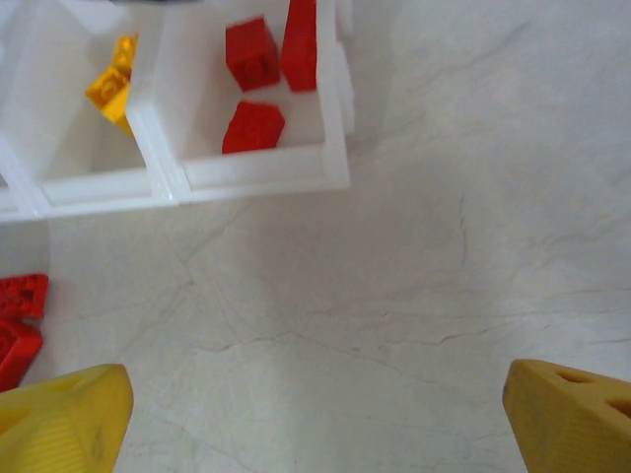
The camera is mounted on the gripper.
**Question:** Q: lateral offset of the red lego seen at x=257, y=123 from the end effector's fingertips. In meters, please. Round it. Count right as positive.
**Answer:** -0.04

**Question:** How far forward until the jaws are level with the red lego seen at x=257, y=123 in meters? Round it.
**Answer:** 0.21

